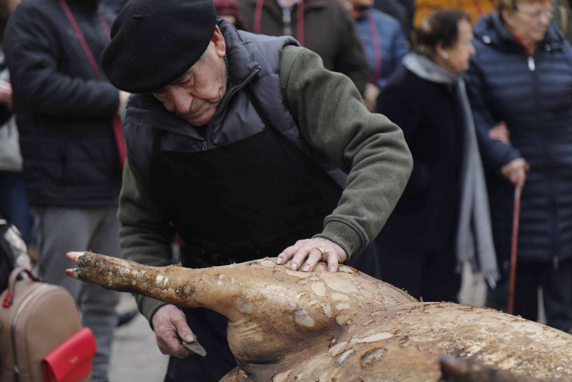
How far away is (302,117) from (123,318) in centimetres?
587

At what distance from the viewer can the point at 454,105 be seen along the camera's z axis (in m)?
8.83

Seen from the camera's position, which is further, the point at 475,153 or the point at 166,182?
the point at 475,153

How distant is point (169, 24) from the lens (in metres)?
4.48

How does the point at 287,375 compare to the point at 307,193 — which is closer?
the point at 287,375

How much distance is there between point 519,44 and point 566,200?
931 mm

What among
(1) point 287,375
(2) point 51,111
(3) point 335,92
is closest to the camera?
(1) point 287,375

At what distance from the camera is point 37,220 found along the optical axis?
8.07m

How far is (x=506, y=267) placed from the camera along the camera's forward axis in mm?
9906

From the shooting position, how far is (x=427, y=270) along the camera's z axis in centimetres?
911

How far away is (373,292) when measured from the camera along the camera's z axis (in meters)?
4.30

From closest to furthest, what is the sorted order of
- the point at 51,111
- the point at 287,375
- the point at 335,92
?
1. the point at 287,375
2. the point at 335,92
3. the point at 51,111

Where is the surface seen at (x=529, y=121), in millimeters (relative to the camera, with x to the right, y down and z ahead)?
(1394, -396, 8992)

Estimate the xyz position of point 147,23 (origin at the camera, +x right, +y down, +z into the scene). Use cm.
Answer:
(-40, -48, 449)

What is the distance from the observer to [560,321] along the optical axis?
9.36m

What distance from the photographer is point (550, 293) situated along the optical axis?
9375 mm

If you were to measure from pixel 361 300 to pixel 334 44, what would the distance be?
5.00m

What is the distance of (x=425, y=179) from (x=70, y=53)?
2026mm

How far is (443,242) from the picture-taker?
888 cm

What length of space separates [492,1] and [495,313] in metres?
8.62

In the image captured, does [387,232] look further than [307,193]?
Yes

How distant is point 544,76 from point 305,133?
4.24 metres

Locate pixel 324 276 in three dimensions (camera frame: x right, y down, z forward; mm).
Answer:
(105, 229, 4242)
